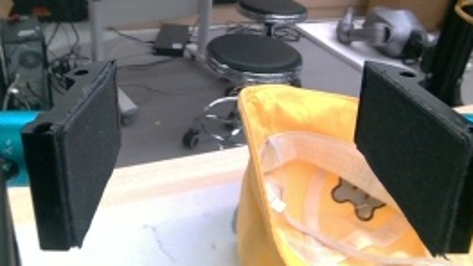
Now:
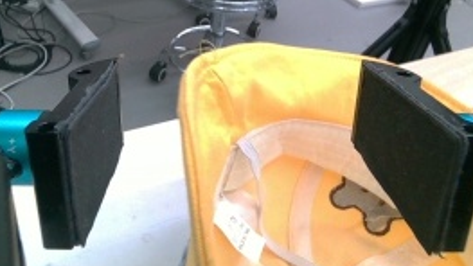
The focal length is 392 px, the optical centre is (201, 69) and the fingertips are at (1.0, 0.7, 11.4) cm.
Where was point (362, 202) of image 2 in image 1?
[353, 196]
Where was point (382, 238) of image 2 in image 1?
[368, 222]
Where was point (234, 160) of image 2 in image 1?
[266, 150]
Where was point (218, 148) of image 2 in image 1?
[257, 137]
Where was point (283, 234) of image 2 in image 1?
[298, 216]
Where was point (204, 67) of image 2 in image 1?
[249, 93]
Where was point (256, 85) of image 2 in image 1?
[278, 106]
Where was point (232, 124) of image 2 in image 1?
[264, 127]
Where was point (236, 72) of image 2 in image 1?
[267, 98]
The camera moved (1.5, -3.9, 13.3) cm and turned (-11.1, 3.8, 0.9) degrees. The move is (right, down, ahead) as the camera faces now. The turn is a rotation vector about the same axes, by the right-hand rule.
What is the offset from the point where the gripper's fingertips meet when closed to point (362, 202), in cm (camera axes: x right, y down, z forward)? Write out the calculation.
Same point in image 1: (353, 196)
Lens distortion: small
Corrected for the turn = (353, 196) rotated by (11.1, -3.8, -0.9) degrees = (320, 112)
Shift in y = 112 - 202 = -90 px
Pixels from centre = 112 - 69 = 43 px
Depth = (focal length * move down - pixels from centre * move ahead) / shift = (392 * (-3.9) - 43 * 13.3) / (-90) = (-1528.8 - 571.9) / (-90) = -2100.7 / (-90) = 23.3 cm
Right of the camera = (x - centre x) * depth / focal length = (362 - 201) * 23.3 / 392 = 9.6 cm
Down from the camera = (y - centre y) * depth / focal length = (202 - 69) * 23.3 / 392 = 7.9 cm
Offset = (right, down, depth) - fingertips = (9.6, 7.9, 23.3) - (1.0, 0.7, 11.4) = (8.6, 7.2, 11.9) cm
Between the fingers? no
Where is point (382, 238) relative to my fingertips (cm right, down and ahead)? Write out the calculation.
Same point in image 1: (368, 222)
Lens distortion: small
Corrected for the turn = (368, 222) rotated by (11.1, -3.8, -0.9) degrees = (332, 135)
Shift in y = 135 - 238 = -103 px
Pixels from centre = 135 - 69 = 66 px
Depth = (focal length * move down - pixels from centre * move ahead) / shift = (392 * (-3.9) - 66 * 13.3) / (-103) = (-1528.8 - 877.8) / (-103) = -2406.6 / (-103) = 23.4 cm
Right of the camera = (x - centre x) * depth / focal length = (382 - 201) * 23.4 / 392 = 10.8 cm
Down from the camera = (y - centre y) * depth / focal length = (238 - 69) * 23.4 / 392 = 10.1 cm
Offset = (right, down, depth) - fingertips = (10.8, 10.1, 23.4) - (1.0, 0.7, 11.4) = (9.8, 9.4, 12.0) cm
Between the fingers? no
